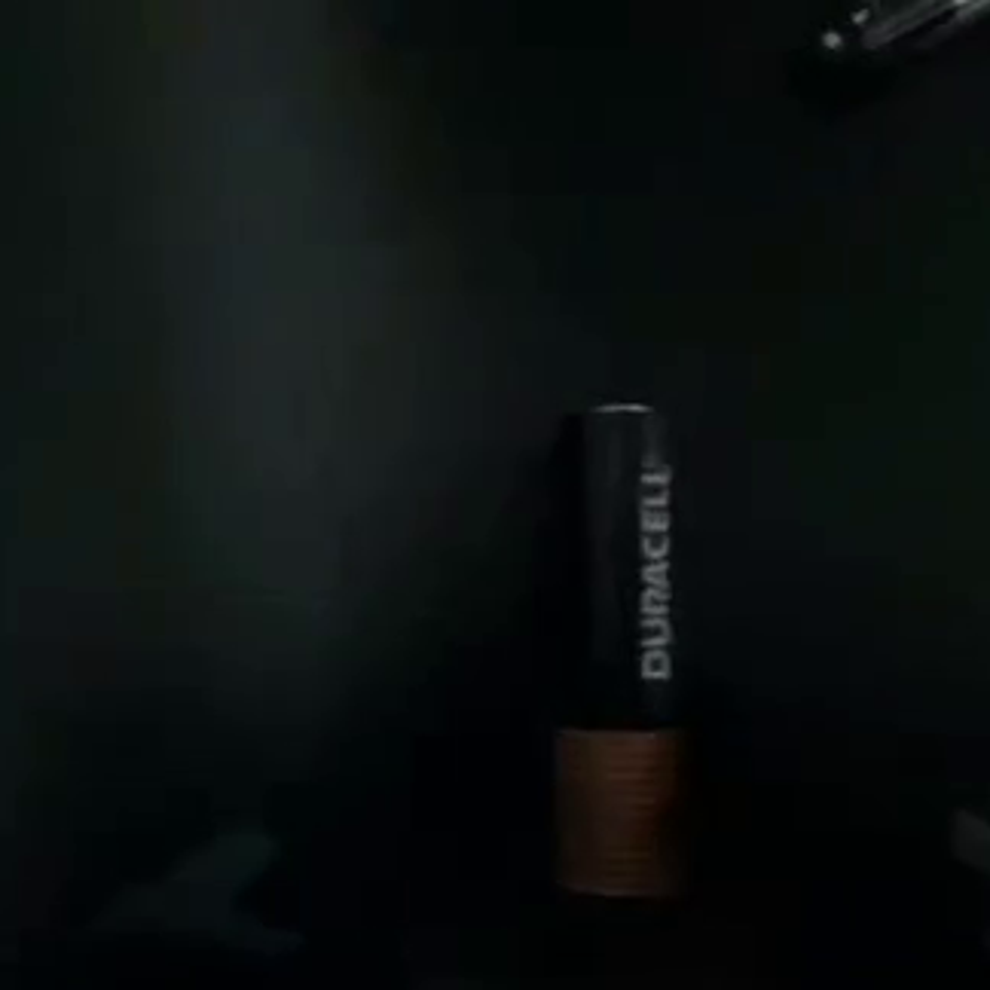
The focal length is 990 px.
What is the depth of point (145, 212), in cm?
11.5
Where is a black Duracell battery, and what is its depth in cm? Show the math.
Pixel: (618, 744)
Edge pixels: (618, 404), (618, 896)
Size in pixels = 896 − 404 = 492 px
True size ≈ 4.7 cm
Depth = focal length × true size / size in pixels = 990 × 4.7 / 492 = 9.5 cm
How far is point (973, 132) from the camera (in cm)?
11.3
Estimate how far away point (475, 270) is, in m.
0.11
